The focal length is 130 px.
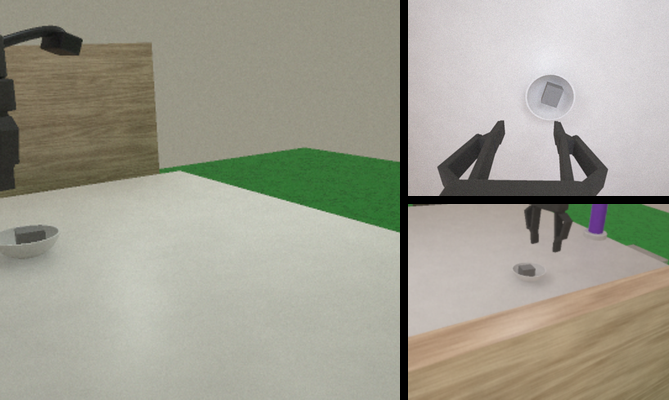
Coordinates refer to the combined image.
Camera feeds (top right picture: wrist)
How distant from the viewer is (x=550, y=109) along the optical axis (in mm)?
274

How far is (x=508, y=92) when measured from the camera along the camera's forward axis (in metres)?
0.276

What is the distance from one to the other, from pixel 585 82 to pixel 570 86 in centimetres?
4.3

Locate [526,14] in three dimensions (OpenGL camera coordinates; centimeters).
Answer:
(-2.0, 14.3, -22.8)

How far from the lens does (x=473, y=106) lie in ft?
0.954

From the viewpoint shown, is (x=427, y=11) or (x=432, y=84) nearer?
(x=427, y=11)

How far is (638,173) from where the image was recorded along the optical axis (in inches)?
12.99

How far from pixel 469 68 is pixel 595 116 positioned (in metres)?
0.277

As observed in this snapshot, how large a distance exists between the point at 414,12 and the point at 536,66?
9.29 inches

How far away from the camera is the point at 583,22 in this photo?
22.8 centimetres

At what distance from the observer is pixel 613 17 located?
0.223 metres

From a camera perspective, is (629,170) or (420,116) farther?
(629,170)

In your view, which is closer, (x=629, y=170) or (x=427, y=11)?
(x=427, y=11)

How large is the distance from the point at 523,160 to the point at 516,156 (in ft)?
0.064

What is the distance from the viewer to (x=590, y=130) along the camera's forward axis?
0.975 ft

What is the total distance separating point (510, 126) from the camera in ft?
0.996

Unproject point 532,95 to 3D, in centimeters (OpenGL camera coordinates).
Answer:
(-1.2, 0.5, -26.4)
